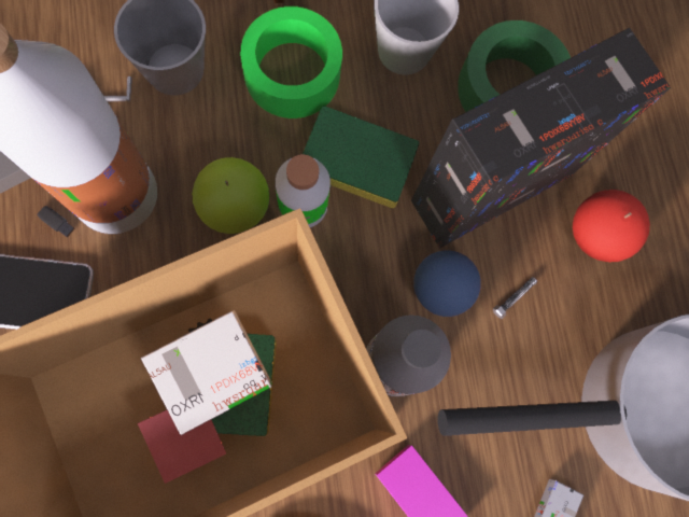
<question>From where this photo was taken, how far away is the sponge @ [362, 155]?
A. 151.1 cm B. 35.5 cm C. 73.3 cm</question>
<answer>C</answer>
<question>Of the two, the cup @ [164, 42] and the box @ [207, 372], which one is farther back?
A. the box B. the cup</question>
<answer>B</answer>
<question>How far apart, point to point, are the cup @ [164, 42] and the box @ [207, 372]?
A. 38.7 cm B. 67.8 cm C. 118.9 cm</question>
<answer>A</answer>
<question>How far does the camera sit from pixel [130, 263]?
A. 160.7 cm B. 48.5 cm C. 72.3 cm D. 107.8 cm</question>
<answer>C</answer>
